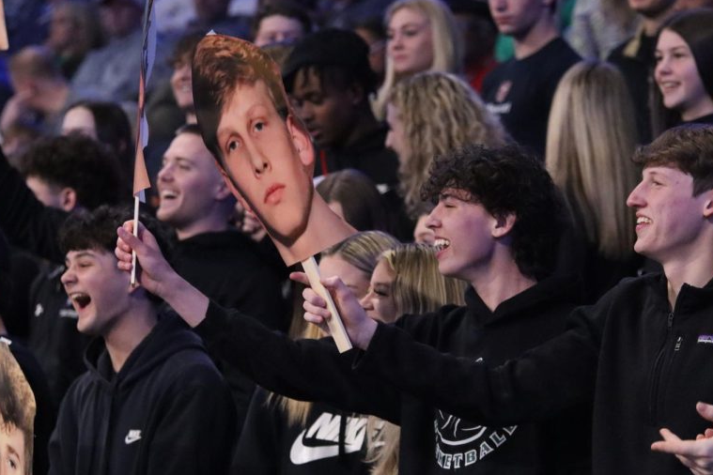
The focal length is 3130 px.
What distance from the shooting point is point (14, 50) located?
25.5m

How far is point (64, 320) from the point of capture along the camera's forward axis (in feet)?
41.5

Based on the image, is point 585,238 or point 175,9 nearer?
point 585,238

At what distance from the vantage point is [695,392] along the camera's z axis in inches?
281

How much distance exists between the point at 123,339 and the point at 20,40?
50.8 feet

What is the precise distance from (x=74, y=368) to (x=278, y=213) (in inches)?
198

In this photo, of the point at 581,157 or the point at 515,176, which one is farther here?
the point at 581,157

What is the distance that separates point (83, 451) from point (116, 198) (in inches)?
150

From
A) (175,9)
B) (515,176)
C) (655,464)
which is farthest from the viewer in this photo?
(175,9)

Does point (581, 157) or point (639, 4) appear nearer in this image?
point (581, 157)

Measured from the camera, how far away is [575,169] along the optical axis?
37.4 ft

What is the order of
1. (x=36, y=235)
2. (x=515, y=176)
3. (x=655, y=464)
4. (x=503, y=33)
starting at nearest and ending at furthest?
(x=655, y=464) < (x=515, y=176) < (x=36, y=235) < (x=503, y=33)

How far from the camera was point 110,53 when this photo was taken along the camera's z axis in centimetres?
2151

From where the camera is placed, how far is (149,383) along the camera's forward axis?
1013 centimetres

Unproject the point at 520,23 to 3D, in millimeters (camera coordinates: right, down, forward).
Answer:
(759, -986, 14461)

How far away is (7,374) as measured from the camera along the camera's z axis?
31.8ft

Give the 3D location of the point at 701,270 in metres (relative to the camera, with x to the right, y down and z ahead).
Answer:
(0.82, 0.08, 7.48)

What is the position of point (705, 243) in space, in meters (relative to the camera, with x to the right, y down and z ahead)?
(0.84, 0.01, 7.51)

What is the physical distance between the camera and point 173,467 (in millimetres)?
9743

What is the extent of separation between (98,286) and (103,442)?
0.71m

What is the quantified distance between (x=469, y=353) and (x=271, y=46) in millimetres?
6418

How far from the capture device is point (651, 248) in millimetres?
7548

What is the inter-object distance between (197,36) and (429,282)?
5974 millimetres
